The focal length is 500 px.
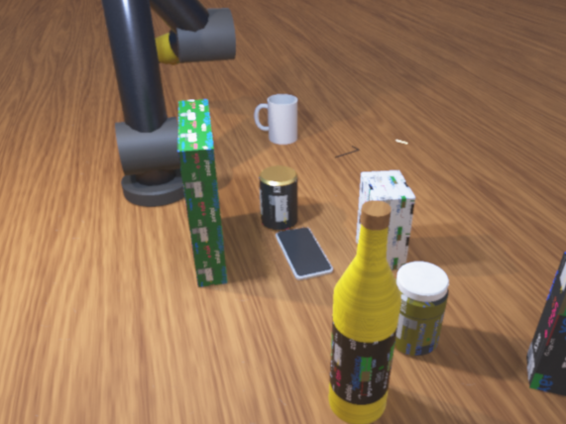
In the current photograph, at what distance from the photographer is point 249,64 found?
1885 millimetres

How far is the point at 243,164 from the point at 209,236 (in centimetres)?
44.4

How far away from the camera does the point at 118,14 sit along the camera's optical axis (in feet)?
3.05

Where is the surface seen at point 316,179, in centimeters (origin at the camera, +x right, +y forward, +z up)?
(7.8, 114.6, 7.4)

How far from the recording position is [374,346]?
0.54 meters

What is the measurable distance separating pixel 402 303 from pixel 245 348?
0.785 ft

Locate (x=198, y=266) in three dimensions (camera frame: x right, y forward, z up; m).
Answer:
(-0.136, 0.824, -0.089)

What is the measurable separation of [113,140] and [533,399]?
112.8 centimetres

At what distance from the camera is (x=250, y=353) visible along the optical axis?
0.73 m

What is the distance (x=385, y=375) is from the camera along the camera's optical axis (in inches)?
23.02

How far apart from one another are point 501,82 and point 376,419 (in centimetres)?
147.4

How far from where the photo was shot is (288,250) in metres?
0.91

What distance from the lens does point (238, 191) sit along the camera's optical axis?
1.11 m

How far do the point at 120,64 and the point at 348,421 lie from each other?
74.8cm

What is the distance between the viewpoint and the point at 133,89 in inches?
38.44

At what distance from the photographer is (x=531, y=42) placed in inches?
86.64

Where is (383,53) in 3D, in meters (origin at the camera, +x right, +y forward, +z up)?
(0.414, 2.020, 0.654)
